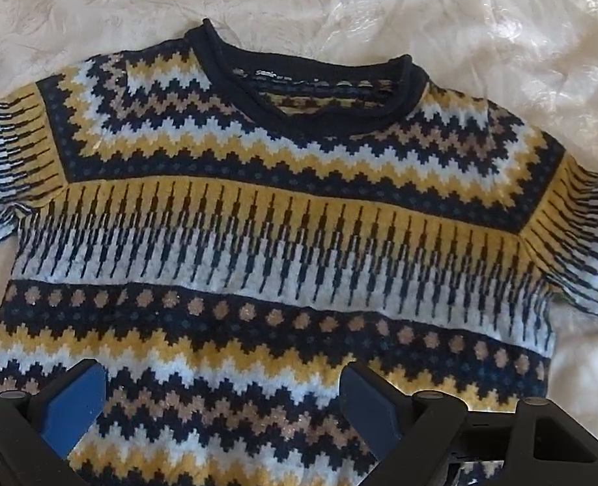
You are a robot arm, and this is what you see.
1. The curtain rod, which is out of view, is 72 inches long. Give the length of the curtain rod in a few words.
72 inches
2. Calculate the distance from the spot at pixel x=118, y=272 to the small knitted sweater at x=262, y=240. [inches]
roughly 3.9 inches
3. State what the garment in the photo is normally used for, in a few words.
Wearing on the upper body for warmth
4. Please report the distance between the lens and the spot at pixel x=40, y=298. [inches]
roughly 11.7 inches
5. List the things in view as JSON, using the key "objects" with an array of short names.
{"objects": ["patterned knit sweater", "pale fabric surface", "black gripper fingers with blue pads"]}
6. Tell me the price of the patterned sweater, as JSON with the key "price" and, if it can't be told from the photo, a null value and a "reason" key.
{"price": null, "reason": "The price can't be told from the photo."}
